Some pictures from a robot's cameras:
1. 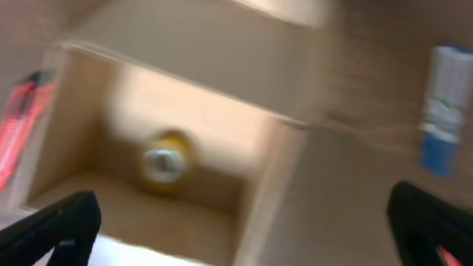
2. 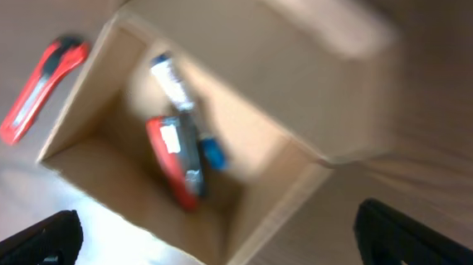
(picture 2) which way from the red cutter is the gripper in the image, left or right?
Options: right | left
right
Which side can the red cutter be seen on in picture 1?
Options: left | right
left
